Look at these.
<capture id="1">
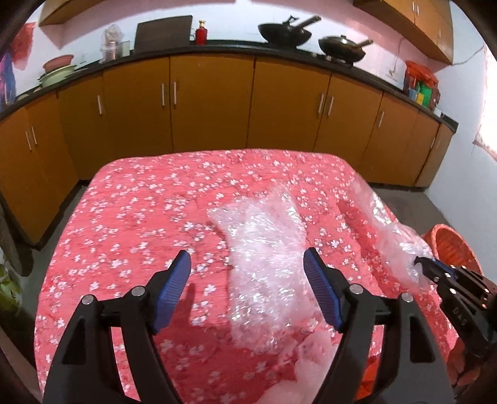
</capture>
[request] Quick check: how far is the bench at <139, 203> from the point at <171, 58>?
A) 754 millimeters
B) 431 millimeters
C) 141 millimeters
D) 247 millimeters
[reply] A)
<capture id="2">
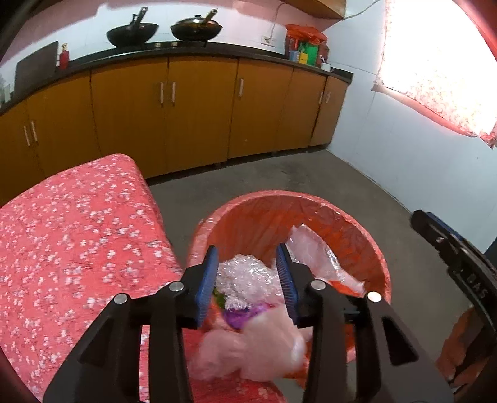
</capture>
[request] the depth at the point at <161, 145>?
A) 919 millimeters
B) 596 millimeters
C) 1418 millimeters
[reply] A)
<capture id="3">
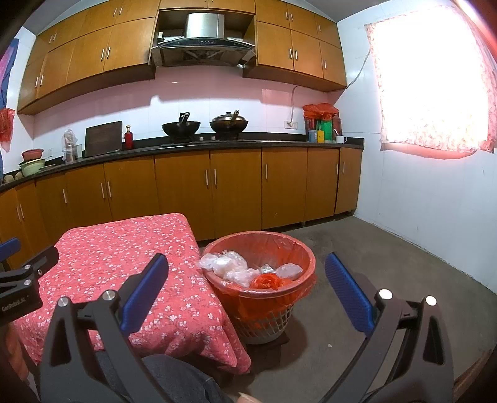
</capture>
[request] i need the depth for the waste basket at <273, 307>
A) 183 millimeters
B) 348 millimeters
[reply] B)
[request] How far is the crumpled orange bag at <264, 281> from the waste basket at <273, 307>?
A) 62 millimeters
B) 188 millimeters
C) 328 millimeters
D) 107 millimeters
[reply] A)
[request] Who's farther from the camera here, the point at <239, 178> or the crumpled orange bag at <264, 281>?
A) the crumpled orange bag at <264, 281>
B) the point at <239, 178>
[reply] B)
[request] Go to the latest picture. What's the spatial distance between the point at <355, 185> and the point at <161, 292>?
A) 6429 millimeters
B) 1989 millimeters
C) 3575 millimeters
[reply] B)
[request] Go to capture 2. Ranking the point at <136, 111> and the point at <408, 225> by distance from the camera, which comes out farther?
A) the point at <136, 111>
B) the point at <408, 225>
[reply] B)
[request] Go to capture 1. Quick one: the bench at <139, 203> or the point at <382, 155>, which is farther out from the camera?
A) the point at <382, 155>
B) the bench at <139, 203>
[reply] A)
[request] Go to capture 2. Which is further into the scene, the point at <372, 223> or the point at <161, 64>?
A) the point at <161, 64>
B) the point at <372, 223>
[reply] B)
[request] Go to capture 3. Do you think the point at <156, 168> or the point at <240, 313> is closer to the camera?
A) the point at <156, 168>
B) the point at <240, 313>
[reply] B)
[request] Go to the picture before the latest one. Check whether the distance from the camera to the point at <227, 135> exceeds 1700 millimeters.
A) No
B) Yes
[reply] A)
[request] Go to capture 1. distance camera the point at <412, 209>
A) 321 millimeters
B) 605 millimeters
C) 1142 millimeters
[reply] C)
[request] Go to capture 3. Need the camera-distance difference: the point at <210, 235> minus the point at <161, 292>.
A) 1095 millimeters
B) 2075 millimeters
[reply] A)
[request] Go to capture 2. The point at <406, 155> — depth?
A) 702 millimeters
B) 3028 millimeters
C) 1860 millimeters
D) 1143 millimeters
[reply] D)
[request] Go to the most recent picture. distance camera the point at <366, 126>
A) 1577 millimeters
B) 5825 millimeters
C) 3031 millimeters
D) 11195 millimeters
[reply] A)
